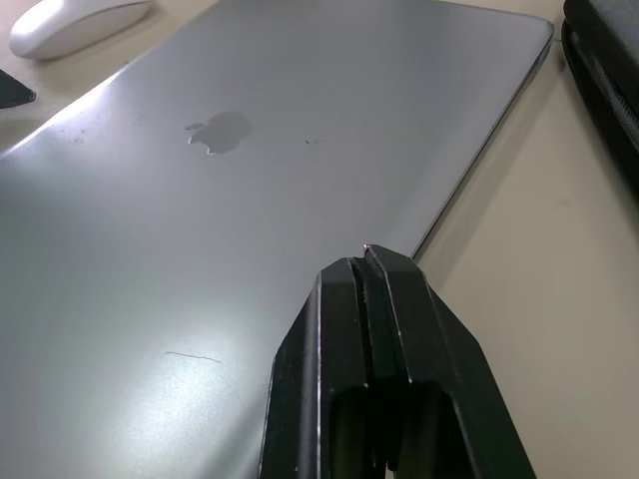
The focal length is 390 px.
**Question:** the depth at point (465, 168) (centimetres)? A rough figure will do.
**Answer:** 15 centimetres

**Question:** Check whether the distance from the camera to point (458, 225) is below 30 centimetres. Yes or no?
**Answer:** yes

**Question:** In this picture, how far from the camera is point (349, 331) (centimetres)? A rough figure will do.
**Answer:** 6 centimetres

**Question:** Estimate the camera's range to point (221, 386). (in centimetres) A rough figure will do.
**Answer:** 10 centimetres

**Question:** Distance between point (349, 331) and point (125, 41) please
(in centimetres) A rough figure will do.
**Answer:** 34 centimetres

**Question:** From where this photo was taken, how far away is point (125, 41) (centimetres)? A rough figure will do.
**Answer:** 31 centimetres

